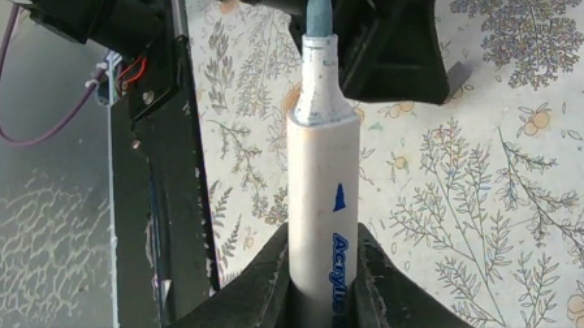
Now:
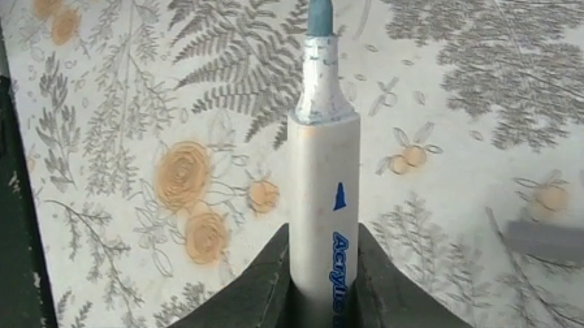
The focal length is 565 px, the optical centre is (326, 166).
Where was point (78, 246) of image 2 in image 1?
[227, 150]
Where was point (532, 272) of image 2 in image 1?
[520, 168]
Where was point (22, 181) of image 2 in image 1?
[192, 107]
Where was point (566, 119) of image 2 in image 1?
[558, 68]
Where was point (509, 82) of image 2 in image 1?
[525, 43]
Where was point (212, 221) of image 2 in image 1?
hidden
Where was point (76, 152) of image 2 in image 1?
[230, 88]
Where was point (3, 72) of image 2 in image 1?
[183, 32]
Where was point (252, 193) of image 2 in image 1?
hidden
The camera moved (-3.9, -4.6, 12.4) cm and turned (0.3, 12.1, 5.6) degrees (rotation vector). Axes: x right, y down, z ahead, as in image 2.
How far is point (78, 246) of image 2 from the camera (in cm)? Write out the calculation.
In image 1: (227, 150)
Lens distortion: small
Corrected for the turn = (227, 150) rotated by (-0.3, -12.1, -5.6) degrees = (96, 168)
Shift in y = 168 − 246 = -78 px
Pixels from centre = 168 − 166 = 2 px
Depth = (focal length × move down − pixels from centre × move ahead) / shift = (565 × (-4.6) − 2 × 12.4) / (-78) = (-2599 − 24.8) / (-78) = -2623.8 / (-78) = 33.6 cm
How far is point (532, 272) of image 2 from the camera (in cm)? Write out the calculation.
In image 1: (520, 168)
Lens distortion: small
Corrected for the turn = (520, 168) rotated by (-0.3, -12.1, -5.6) degrees = (394, 158)
Shift in x = 394 − 532 = -138 px
Pixels from centre = 394 − 326 = 68 px
Depth = (focal length × move right − pixels from centre × move ahead) / shift = (565 × (-3.9) − 68 × 12.4) / (-138) = (-2203.5 − 843.2) / (-138) = -3046.7 / (-138) = 22.1 cm
